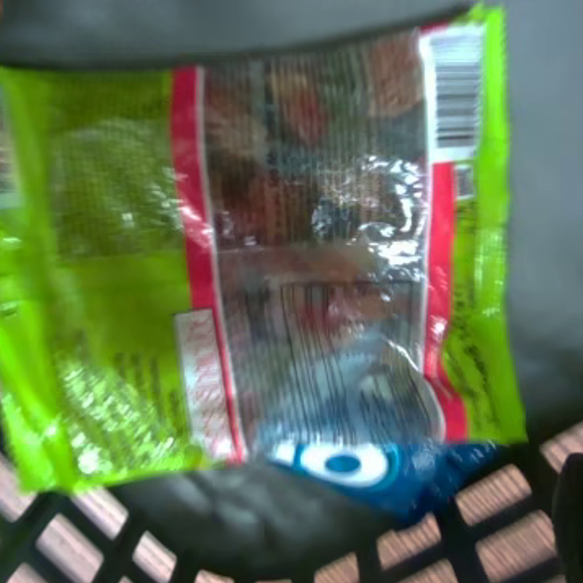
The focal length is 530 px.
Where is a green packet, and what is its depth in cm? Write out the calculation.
Location: (234, 218)
Opposite edges: (218, 66), (262, 452)
Span in pixels = sqrt((262 - 218)^2 + (452 - 66)^2) = 388 px
Real span: about 12.7 cm
Distance = focal length * real span / span in pixels = 530 * 12.7 / 388 = 17.3 cm
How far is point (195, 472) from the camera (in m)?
0.235
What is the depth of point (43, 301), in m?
0.174
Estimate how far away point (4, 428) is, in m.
0.198
